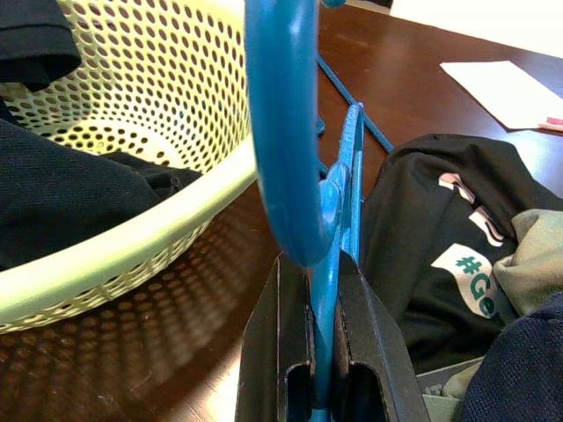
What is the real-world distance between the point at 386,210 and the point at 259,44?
199mm

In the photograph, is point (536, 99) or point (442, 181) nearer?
point (442, 181)

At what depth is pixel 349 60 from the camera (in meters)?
0.407

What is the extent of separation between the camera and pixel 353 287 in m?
0.077

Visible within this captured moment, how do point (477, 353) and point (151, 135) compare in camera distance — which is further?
point (151, 135)

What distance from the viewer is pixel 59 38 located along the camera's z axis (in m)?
0.266

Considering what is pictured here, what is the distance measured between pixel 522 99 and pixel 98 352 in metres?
0.443

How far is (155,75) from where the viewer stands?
0.969 feet

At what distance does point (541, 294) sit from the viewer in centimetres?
17.5

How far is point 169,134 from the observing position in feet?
0.976

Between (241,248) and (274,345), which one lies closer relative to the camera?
(274,345)

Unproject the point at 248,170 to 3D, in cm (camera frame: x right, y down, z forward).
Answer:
(-1.1, -1.1, 12.6)

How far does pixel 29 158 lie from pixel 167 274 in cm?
9.3

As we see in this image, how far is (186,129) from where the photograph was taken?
0.976 ft

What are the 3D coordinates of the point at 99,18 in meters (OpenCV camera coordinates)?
(-0.140, -0.141, 0.280)

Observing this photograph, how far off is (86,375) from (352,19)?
48.1 cm

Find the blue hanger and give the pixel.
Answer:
(296, 168)

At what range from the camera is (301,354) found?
0.210 ft
